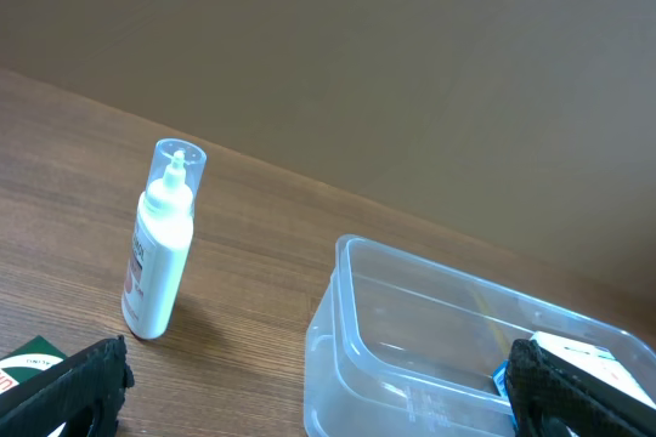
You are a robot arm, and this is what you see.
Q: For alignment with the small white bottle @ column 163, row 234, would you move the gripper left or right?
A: Left.
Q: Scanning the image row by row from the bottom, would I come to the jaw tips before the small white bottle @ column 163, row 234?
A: Yes.
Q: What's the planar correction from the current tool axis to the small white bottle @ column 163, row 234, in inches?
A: Left: 3.7 inches / down: 1.6 inches.
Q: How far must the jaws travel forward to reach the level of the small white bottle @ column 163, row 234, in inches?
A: 5.4 inches.
